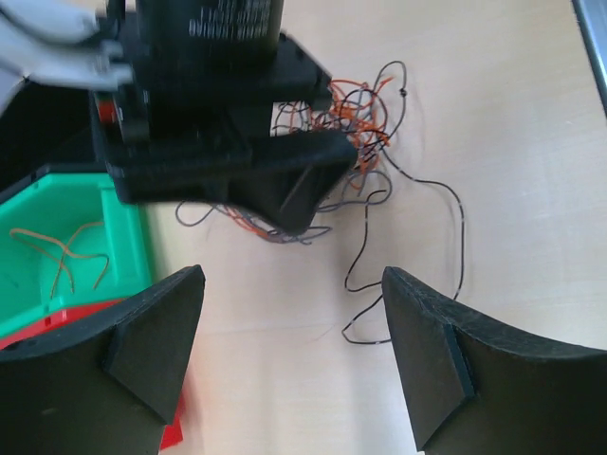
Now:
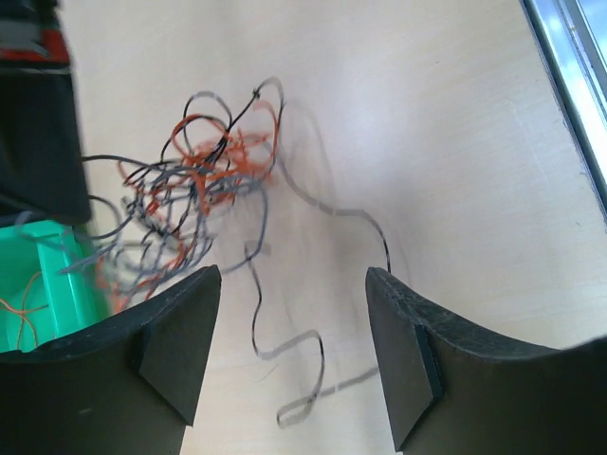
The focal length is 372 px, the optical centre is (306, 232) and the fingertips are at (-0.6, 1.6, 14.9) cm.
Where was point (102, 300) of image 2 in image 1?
[156, 245]
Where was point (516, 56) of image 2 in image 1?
[577, 87]
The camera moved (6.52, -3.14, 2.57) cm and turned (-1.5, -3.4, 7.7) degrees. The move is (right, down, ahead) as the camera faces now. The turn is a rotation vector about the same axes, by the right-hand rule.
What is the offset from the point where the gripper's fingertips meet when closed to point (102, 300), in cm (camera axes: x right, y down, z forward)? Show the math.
In image 1: (156, 245)
Lens distortion: small
Corrected for the turn = (156, 245) rotated by (1.5, 3.4, -7.7) degrees = (184, 253)
Parallax in x = 184 − 102 = 82 px
Pixels from centre = 184 − 306 = -122 px
Depth = (focal length × move right − pixels from centre × move ahead) / parallax = (372 × 6.52 − (-122) × 2.57) / 82 = (2425.44 − (-313.54)) / 82 = 2738.98 / 82 = 33.4 cm
Right of the camera ≈ -18.5 cm
Down from the camera ≈ 6.1 cm
Offset = (right, down, depth) − fingertips = (-18.5, 6.1, 33.4) − (-0.6, 1.6, 14.9) = (-17.9, 4.5, 18.5) cm
Between the fingers? no
